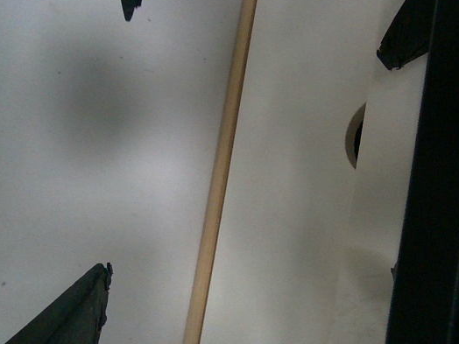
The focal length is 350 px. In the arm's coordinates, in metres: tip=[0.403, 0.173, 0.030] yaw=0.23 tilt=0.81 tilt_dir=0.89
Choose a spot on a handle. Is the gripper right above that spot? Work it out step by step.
Handle: pixel (436, 200)
Going straight down, the gripper lands at: (236, 265)
Gap right in the picture ≈ 0.004 m
Gap up in the picture ≈ 0.023 m
Picture right, in the arm's axes = (cos(yaw), sin(yaw)) = (cos(0.23), sin(0.23)) = (0.974, 0.228)
Picture up, in the arm's axes = (-sin(yaw), cos(yaw)) = (-0.228, 0.974)
Move = gap right × picture right + gap up × picture up = 0.004 × (0.974, 0.228) + 0.023 × (-0.228, 0.974) = (-0.001, 0.023) m
Target = tip + move = (0.403, 0.173) + (-0.001, 0.023) = (0.402, 0.196) m
Distance to move = √((-0.001)² + 0.023²) = 0.023 m
Lined up (within 0.02 m)? 0.023 ≥ 0.02, so no
